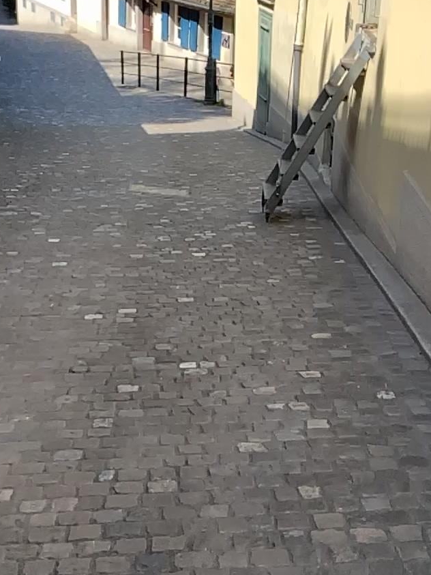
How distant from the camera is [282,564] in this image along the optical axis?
2.91m

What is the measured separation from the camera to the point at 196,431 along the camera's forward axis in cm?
392

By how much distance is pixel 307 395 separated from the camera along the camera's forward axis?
169 inches

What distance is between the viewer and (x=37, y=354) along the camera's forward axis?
4859mm

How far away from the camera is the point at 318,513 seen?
10.6 ft

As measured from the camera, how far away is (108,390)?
14.4ft
